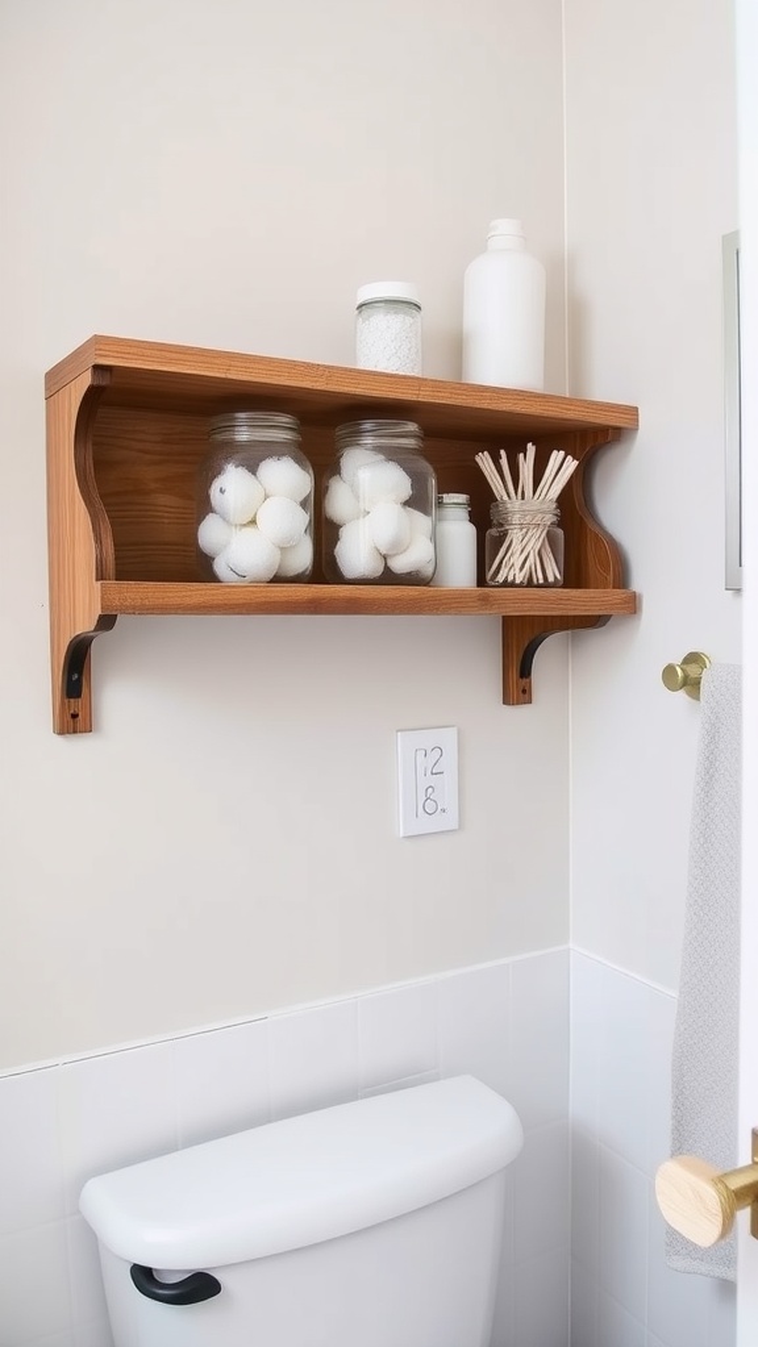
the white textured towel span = 0.61 metres
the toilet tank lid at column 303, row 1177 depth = 1.48 metres
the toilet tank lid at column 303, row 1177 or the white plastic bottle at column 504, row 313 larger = the toilet tank lid
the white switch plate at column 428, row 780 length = 0.11 metres
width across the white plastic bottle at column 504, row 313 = 0.09 metres
